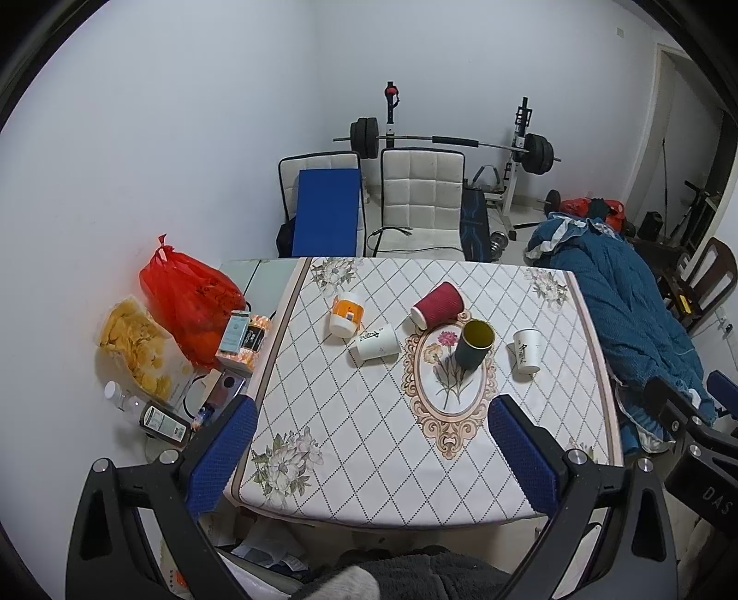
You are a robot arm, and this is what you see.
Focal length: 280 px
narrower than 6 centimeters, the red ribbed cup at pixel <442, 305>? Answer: no
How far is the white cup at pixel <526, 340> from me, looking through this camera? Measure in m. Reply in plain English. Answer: The white cup at pixel <526, 340> is at a depth of 0.58 meters.
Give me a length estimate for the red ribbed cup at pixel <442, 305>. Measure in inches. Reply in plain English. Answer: The object referred to as the red ribbed cup at pixel <442, 305> is roughly 5 inches long.
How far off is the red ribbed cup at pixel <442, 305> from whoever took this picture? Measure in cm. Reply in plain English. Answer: The red ribbed cup at pixel <442, 305> has a depth from the camera of 65 centimeters.
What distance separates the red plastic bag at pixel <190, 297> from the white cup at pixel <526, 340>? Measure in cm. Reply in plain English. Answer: Straight-line distance, the red plastic bag at pixel <190, 297> to the white cup at pixel <526, 340>: 80 centimeters.
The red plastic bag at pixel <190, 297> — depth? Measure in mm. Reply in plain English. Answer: The distance from the camera to the red plastic bag at pixel <190, 297> is 586 millimeters.
